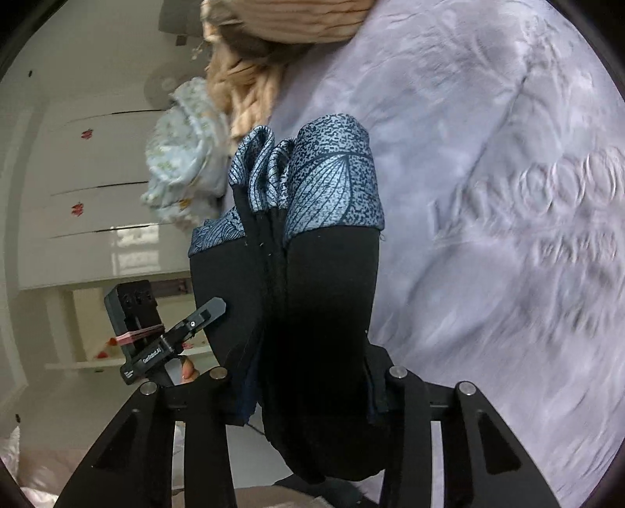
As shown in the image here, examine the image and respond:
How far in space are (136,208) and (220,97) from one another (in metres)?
1.468

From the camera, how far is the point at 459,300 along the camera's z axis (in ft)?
0.504

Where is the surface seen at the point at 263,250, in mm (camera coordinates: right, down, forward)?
(-22, -9, 123)

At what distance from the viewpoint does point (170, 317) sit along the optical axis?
2.933 m

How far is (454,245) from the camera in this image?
0.154 m

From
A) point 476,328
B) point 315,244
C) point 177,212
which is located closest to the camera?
point 315,244

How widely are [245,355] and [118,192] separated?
2077mm

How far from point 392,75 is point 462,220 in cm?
14.1

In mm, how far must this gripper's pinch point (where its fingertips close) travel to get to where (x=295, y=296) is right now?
40

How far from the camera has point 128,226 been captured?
58.78 inches

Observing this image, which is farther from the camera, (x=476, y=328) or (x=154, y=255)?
(x=154, y=255)

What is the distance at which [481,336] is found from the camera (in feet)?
0.416

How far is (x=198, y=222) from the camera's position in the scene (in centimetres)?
69.6

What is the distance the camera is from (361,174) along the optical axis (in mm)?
85

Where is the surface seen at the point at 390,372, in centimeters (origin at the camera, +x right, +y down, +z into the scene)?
(3.1, 3.9, 7.8)

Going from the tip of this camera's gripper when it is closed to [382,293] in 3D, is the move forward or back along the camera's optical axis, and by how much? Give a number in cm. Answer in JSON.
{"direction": "forward", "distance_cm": 9.5}

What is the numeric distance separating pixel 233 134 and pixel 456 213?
17.12 inches

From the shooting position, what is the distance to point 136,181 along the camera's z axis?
4.901 ft

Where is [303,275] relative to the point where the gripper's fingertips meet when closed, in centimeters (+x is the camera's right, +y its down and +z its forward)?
(-0.2, -3.3, -3.4)

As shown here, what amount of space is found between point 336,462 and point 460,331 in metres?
0.125

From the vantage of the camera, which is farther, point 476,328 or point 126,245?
point 126,245

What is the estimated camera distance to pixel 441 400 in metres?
0.064

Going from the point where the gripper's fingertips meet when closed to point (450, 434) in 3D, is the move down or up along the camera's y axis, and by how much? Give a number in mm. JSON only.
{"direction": "down", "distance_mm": 20}

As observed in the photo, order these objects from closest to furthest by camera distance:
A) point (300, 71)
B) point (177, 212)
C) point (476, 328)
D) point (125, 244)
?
point (476, 328), point (300, 71), point (177, 212), point (125, 244)

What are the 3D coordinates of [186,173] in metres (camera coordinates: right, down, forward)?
(-0.276, -0.216, 0.476)

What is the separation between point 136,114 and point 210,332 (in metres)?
2.272
